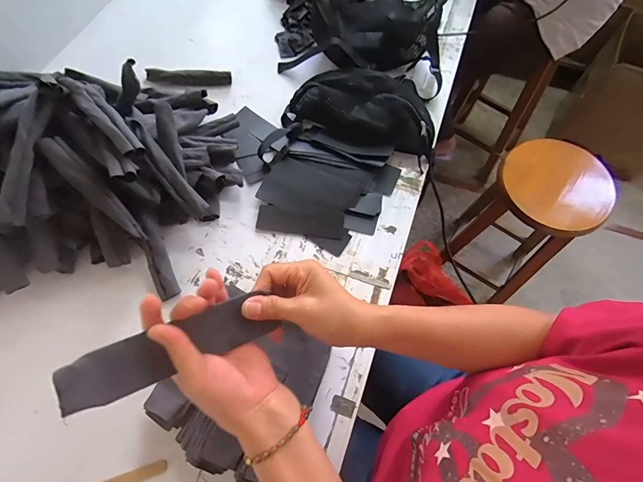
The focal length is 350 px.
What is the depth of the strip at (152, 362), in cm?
31.0
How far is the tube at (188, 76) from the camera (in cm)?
75.1
